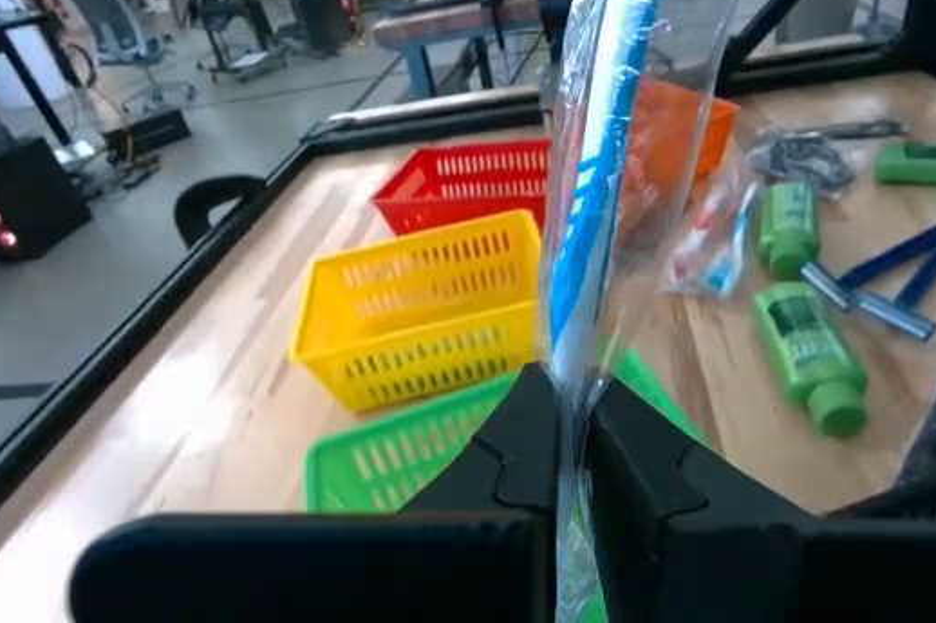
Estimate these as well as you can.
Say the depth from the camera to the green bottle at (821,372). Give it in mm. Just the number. 289
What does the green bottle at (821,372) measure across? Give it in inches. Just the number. 1.6
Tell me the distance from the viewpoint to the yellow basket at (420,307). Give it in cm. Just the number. 43.3
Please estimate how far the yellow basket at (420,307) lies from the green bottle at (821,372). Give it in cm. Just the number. 26.7
